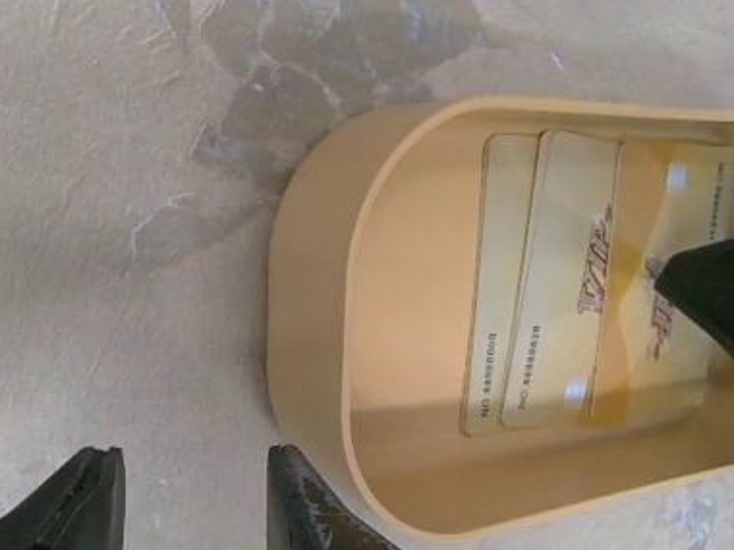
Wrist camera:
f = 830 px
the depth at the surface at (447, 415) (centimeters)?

It's roughly 24.0 cm from the lens.

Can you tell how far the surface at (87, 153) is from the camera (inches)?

Looks like 7.0 in.

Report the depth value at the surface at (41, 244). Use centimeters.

The surface at (41, 244) sits about 17.4 cm away.

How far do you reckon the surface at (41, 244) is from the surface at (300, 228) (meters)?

About 0.057 m, straight-line.

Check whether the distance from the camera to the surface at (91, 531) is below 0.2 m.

yes

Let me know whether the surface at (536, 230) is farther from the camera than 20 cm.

yes

